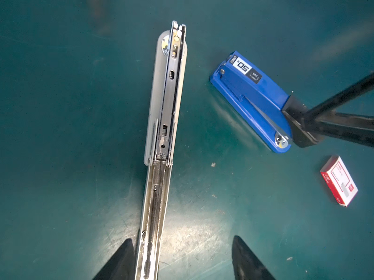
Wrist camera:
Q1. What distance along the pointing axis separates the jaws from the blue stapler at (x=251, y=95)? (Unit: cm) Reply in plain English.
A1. Roughly 13.4cm.

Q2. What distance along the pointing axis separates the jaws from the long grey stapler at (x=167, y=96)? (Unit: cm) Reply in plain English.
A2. Roughly 11.3cm.

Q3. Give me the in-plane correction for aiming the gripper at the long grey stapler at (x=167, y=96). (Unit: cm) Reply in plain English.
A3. Move the gripper 1.3cm to the left and 6.4cm up.

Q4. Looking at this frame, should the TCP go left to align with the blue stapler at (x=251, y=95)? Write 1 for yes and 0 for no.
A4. 0

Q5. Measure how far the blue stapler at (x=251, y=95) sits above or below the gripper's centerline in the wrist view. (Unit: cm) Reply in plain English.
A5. Moving 6.2cm up aligns it.

